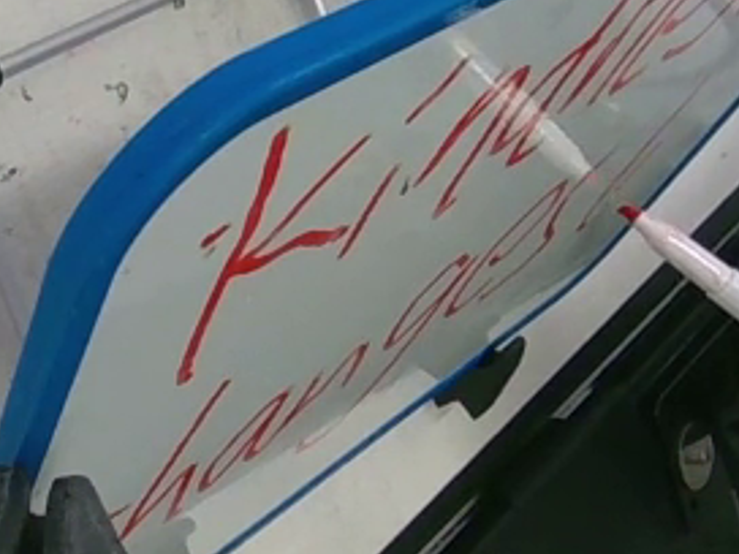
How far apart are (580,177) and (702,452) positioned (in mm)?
313

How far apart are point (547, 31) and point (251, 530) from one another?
210 millimetres

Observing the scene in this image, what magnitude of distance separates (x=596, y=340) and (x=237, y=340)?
37.1 centimetres

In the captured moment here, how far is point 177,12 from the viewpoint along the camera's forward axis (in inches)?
13.81

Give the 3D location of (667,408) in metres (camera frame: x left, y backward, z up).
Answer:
(-0.123, -0.548, -0.058)

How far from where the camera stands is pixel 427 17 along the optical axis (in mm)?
136

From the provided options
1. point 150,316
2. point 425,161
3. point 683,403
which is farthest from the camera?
point 683,403

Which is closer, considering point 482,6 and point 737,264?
point 482,6

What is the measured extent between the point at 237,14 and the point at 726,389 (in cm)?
32.3

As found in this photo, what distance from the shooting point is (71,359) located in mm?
129

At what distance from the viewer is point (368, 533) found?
40.2 cm

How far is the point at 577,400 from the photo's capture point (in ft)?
1.697

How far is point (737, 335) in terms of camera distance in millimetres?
594

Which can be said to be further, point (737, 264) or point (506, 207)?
point (737, 264)

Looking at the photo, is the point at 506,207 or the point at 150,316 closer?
the point at 150,316

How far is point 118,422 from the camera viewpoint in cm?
15.9

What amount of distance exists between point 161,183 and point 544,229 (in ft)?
0.668

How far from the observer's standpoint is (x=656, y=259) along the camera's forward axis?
22.42 inches

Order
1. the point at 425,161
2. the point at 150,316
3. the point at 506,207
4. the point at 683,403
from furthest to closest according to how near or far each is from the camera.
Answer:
the point at 683,403 > the point at 506,207 > the point at 425,161 > the point at 150,316

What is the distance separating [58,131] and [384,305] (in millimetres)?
126

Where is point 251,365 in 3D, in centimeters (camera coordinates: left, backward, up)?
(1.9, -19.1, -1.4)

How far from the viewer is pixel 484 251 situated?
0.269 meters

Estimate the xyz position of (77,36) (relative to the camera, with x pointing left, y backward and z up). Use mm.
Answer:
(80, -320, 66)
